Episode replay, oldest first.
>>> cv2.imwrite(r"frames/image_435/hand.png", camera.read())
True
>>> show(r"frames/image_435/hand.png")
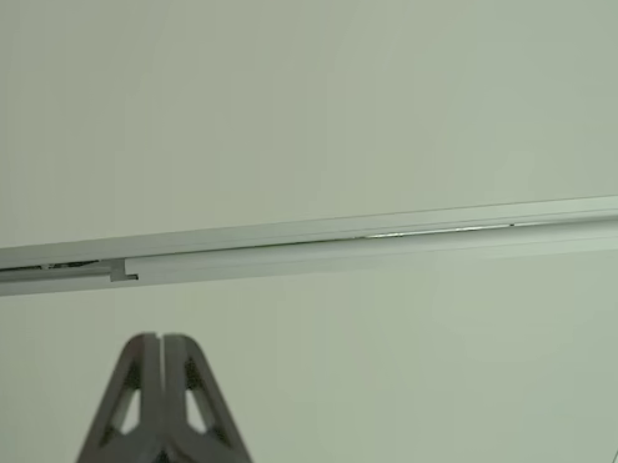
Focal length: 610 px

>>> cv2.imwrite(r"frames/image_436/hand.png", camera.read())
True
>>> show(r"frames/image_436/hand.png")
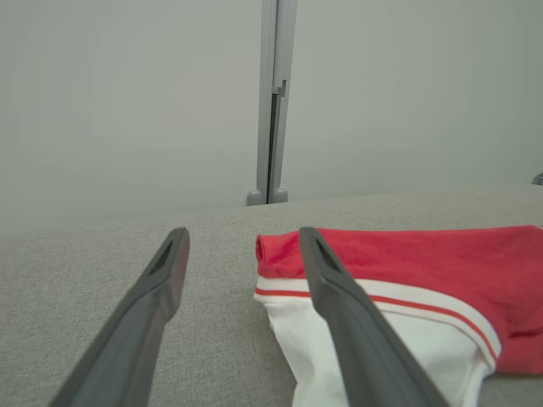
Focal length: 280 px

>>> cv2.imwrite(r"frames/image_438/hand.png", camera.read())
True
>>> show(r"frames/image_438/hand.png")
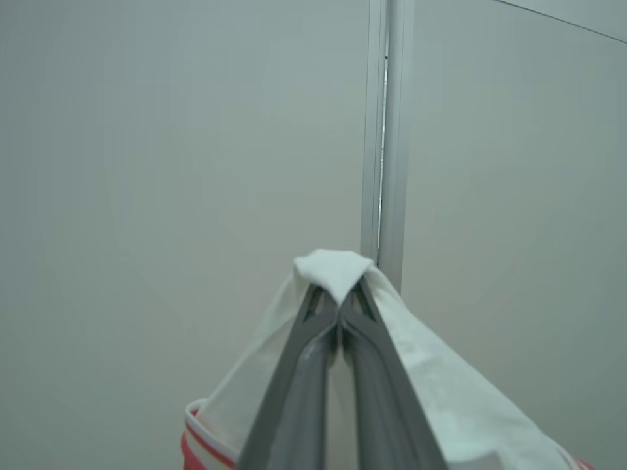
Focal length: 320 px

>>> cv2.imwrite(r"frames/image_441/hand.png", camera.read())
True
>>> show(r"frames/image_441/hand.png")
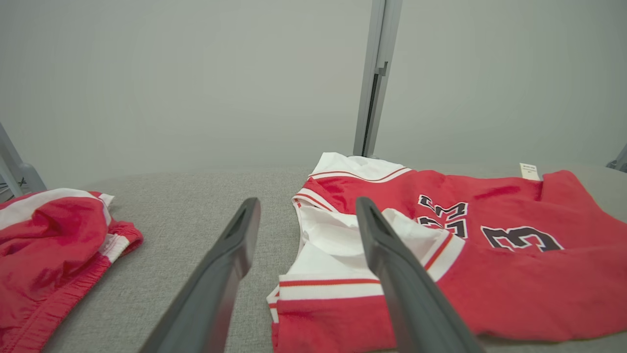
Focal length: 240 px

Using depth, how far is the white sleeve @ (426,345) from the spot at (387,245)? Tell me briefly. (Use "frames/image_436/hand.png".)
That's roughly 64 mm.

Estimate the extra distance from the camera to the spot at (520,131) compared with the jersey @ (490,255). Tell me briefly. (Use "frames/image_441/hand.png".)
Something like 577 mm.

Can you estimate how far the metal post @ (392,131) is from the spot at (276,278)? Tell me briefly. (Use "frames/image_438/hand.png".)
300 mm or so.

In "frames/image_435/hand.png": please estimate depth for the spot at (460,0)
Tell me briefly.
That's 736 mm.

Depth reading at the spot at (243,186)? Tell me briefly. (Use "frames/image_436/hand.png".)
It's about 728 mm away.

